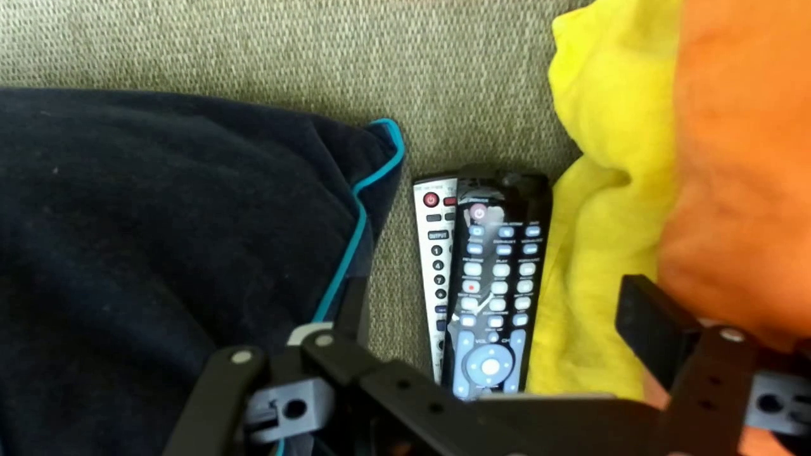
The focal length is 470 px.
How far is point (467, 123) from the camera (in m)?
0.245
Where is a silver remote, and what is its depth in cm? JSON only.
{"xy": [434, 187], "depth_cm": 25.3}
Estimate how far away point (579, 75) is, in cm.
20.5
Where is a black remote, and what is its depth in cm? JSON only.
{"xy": [502, 197], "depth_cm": 22.3}
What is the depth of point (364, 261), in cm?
21.1
